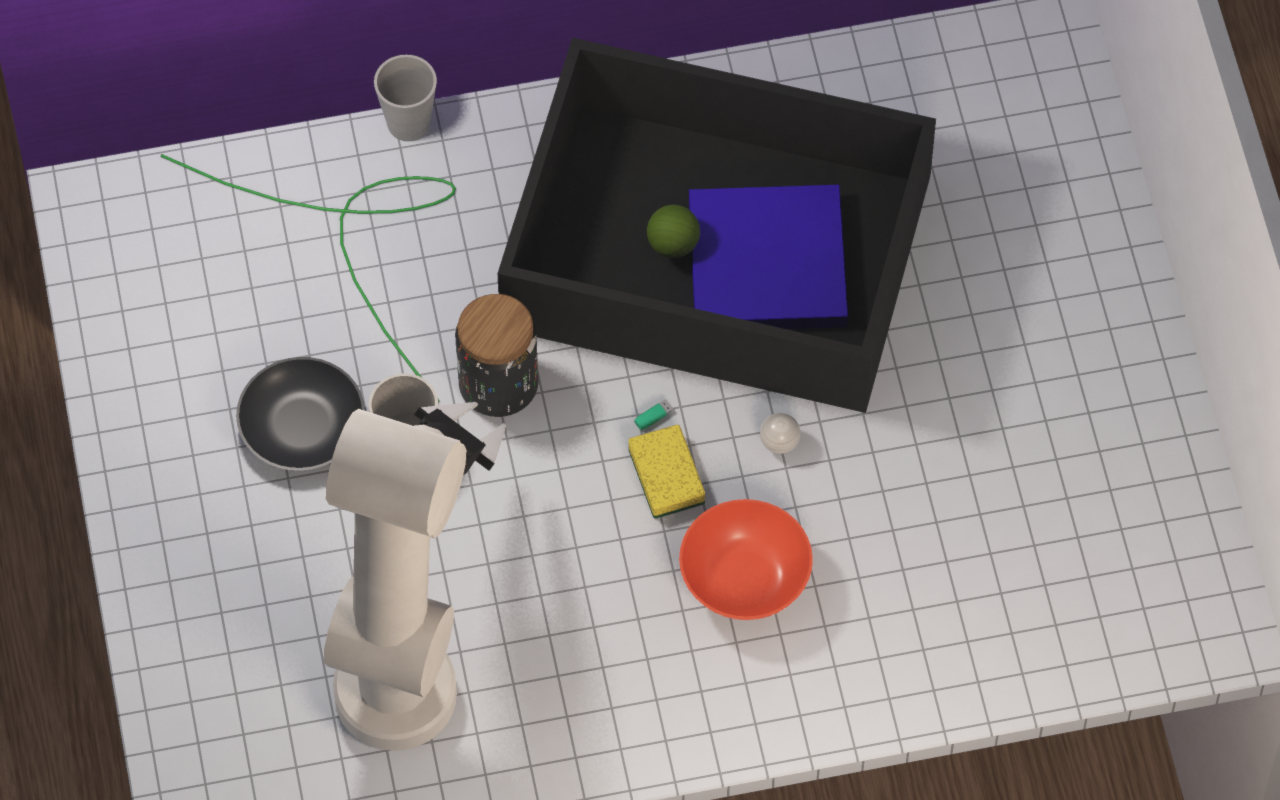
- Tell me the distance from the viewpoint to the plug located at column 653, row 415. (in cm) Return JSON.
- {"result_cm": 506}
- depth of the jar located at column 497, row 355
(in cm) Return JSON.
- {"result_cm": 496}
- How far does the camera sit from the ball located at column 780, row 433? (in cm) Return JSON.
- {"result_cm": 502}
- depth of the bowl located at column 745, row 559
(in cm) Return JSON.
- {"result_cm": 499}
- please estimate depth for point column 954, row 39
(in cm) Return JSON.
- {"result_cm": 529}
